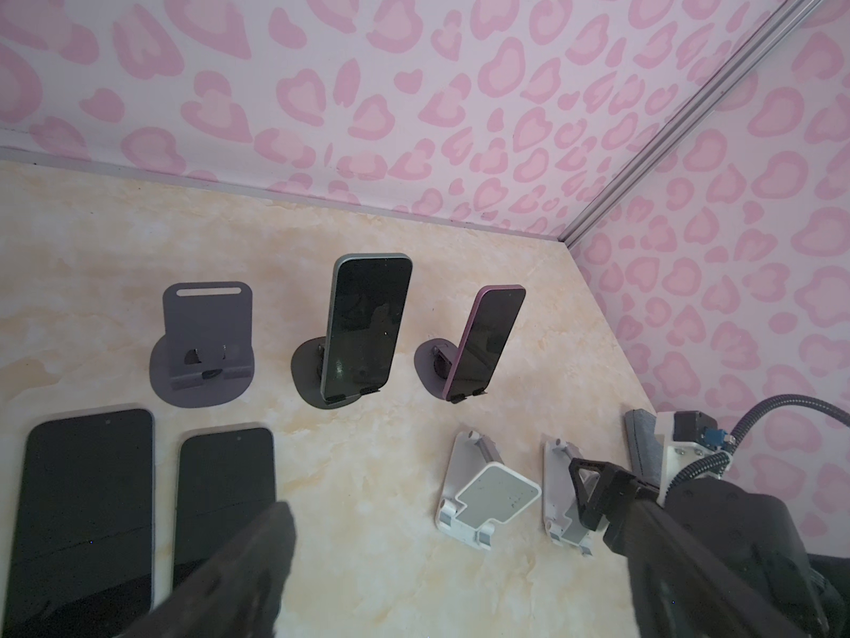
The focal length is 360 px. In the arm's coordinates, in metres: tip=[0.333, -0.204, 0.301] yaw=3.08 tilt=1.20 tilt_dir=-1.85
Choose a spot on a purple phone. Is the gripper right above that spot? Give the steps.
Purple phone: at (499, 300)
Where the gripper would land: (276, 595)
Offset right in the image ≈ 0.130 m
Offset up in the image ≈ 0.234 m
Image right, in the arm's axes = (cos(yaw), sin(yaw)) = (cos(3.08), sin(3.08)) = (-0.998, 0.062)
Image up, in the arm's axes = (-sin(yaw), cos(yaw)) = (-0.062, -0.998)
Move = offset right × image right + offset up × image up = 0.130 × (-0.998, 0.062) + 0.234 × (-0.062, -0.998) = (-0.144, -0.225) m
Target = tip + move = (0.333, -0.204) + (-0.144, -0.225) = (0.189, -0.429) m
Distance to move = √((-0.144)² + (-0.225)²) = 0.267 m
Lined up (within 0.02 m)? 0.267 ≥ 0.02, so no
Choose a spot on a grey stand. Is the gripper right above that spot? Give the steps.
Grey stand: at (202, 357)
Where the gripper would land: (276, 595)
Offset right in the image ≈ -0.110 m
Offset up in the image ≈ 0.146 m
Image right, in the arm's axes = (cos(yaw), sin(yaw)) = (cos(3.08), sin(3.08)) = (-0.998, 0.062)
Image up, in the arm's axes = (-sin(yaw), cos(yaw)) = (-0.062, -0.998)
Move = offset right × image right + offset up × image up = -0.110 × (-0.998, 0.062) + 0.146 × (-0.062, -0.998) = (0.101, -0.153) m
Target = tip + move = (0.333, -0.204) + (0.101, -0.153) = (0.434, -0.357) m
Distance to move = √(0.101² + (-0.153)²) = 0.183 m
Lined up (within 0.02 m)? 0.183 ≥ 0.02, so no
